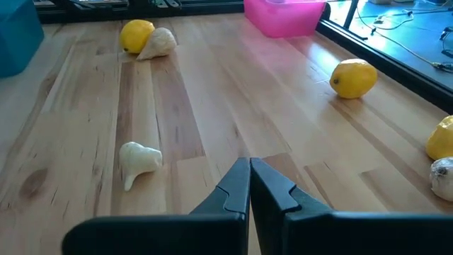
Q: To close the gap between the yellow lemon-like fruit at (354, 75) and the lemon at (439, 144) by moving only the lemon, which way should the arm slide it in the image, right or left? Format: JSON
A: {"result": "left"}
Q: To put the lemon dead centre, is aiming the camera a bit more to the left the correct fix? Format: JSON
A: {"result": "no"}
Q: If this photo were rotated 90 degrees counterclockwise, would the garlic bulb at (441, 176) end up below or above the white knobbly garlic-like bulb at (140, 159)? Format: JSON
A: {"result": "above"}
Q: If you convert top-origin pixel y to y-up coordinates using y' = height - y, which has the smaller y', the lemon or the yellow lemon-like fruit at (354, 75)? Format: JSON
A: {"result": "the lemon"}
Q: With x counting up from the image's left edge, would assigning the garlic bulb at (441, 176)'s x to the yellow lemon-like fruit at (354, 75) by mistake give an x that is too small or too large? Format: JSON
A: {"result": "too large"}
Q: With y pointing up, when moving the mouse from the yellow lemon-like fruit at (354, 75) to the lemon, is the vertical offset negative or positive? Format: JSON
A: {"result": "negative"}
